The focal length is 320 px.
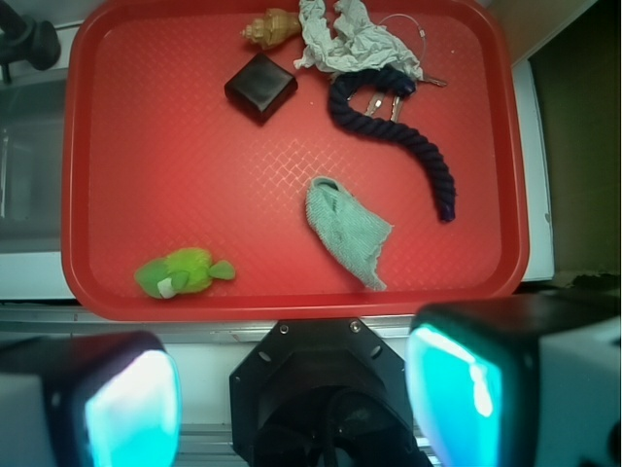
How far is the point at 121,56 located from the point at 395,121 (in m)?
0.255

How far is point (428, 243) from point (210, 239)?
0.622ft

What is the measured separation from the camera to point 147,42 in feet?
0.919

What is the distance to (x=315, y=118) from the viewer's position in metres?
0.282

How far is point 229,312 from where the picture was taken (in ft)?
0.843

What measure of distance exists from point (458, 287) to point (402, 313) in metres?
0.058

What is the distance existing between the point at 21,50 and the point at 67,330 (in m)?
0.259

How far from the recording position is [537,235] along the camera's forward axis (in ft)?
0.961

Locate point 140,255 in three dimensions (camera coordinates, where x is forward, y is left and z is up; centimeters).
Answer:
(27.0, 13.2, -1.5)

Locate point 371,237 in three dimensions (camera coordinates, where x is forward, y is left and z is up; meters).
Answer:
(0.248, -0.059, 0.000)

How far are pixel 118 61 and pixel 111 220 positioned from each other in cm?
14.6

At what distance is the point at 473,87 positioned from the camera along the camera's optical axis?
0.957ft

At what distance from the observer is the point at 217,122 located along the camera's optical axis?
278mm

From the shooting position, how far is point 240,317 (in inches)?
10.16

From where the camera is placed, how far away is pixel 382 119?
0.274 metres

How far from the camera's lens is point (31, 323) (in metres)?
0.276

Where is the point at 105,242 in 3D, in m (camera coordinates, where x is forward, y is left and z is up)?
(0.270, 0.164, -0.004)

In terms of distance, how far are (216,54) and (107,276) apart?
0.218 meters
